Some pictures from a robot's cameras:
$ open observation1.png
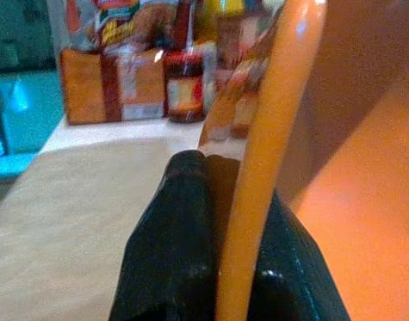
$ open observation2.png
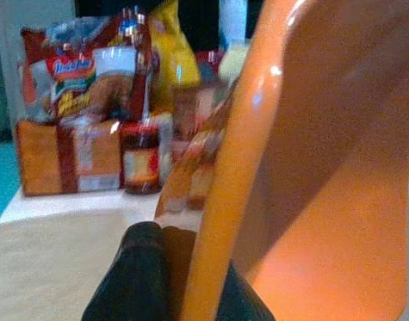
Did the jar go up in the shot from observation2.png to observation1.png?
yes
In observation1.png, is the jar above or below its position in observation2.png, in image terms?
above
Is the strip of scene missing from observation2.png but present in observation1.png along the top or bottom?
bottom
